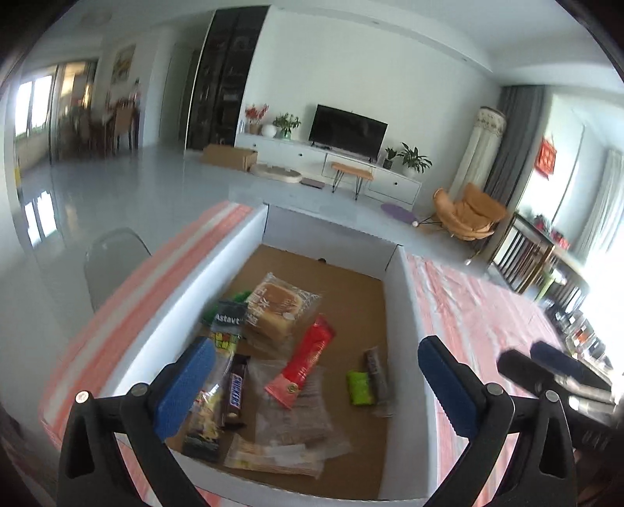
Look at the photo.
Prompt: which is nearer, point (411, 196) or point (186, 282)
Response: point (186, 282)

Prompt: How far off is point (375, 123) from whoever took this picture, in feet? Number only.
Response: 8.1

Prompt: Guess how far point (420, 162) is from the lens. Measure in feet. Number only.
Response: 8.4

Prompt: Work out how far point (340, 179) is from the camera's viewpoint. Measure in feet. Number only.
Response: 9.0

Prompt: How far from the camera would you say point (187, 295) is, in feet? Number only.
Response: 0.8

